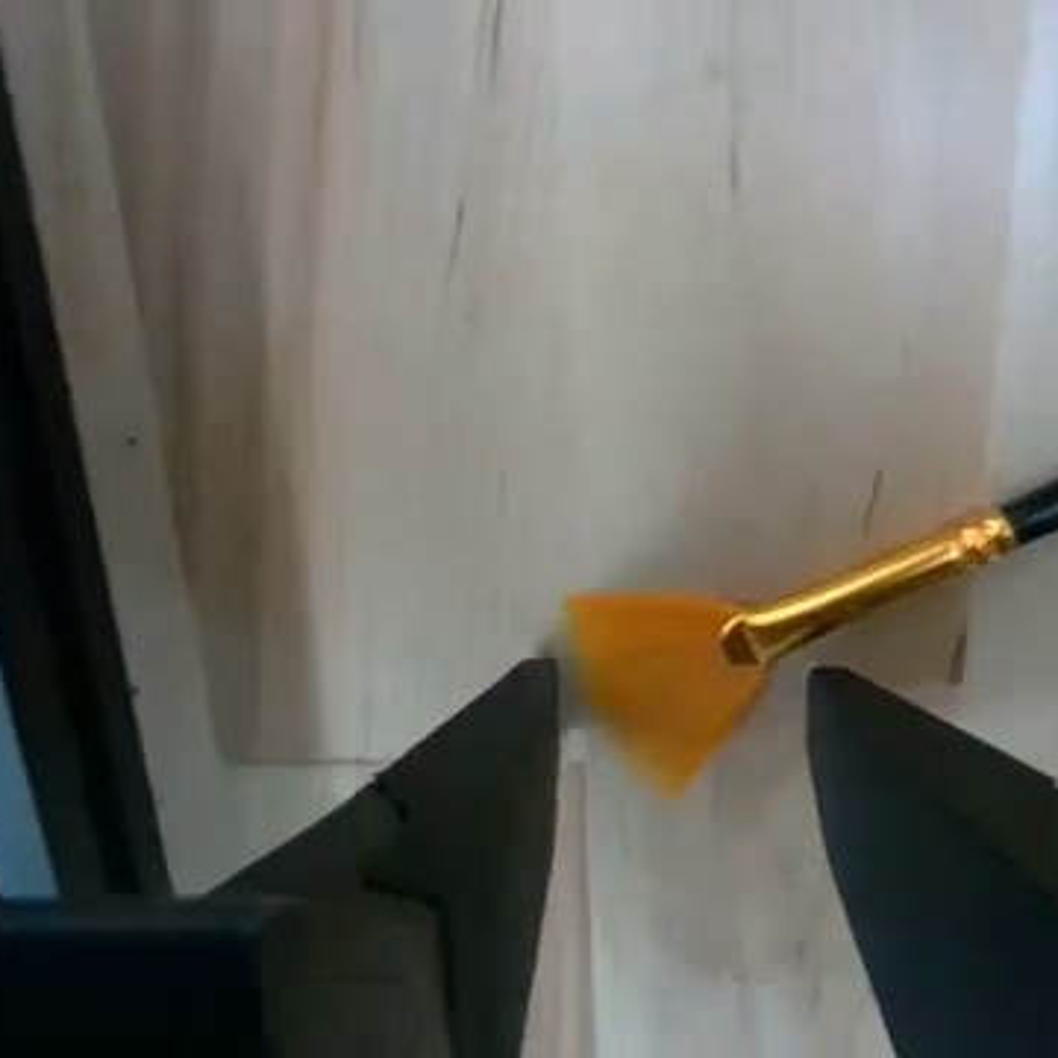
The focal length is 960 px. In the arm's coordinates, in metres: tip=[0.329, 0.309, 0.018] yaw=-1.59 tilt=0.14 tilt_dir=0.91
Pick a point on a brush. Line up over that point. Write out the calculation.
Brush: at (680, 650)
Spot straight below the gripper: (687, 703)
Gap right in the image: about -0.001 m
Gap up in the image: about 0.007 m
Image right, in the arm's axes = (cos(yaw), sin(yaw)) = (cos(-1.59), sin(-1.59)) = (-0.019, -1.000)
Image up, in the arm's axes = (-sin(yaw), cos(yaw)) = (1.000, -0.019)
Move = gap right * image right + gap up * image up = -0.001 * (-0.019, -1.000) + 0.007 * (1.000, -0.019) = (0.007, 0.001) m
Target = tip + move = (0.329, 0.309) + (0.007, 0.001) = (0.336, 0.310) m
Length of the move = sqrt(0.007^2 + 0.001^2) = 0.007 m
Lined up before the move (within 0.02 m)? 0.007 < 0.02, so yes
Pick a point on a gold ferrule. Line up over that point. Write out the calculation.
Gold ferrule: at (771, 630)
Spot straight below the gripper: (687, 703)
Gap right in the image: about 0.009 m
Gap up in the image: about 0.010 m
Image right, in the arm's axes = (cos(yaw), sin(yaw)) = (cos(-1.59), sin(-1.59)) = (-0.019, -1.000)
Image up, in the arm's axes = (-sin(yaw), cos(yaw)) = (1.000, -0.019)
Move = gap right * image right + gap up * image up = 0.009 * (-0.019, -1.000) + 0.010 * (1.000, -0.019) = (0.010, -0.009) m
Target = tip + move = (0.329, 0.309) + (0.010, -0.009) = (0.339, 0.300) m
Length of the move = sqrt(0.010^2 + (-0.009)^2) = 0.013 m
Lined up before the move (within 0.02 m)? 0.013 < 0.02, so yes
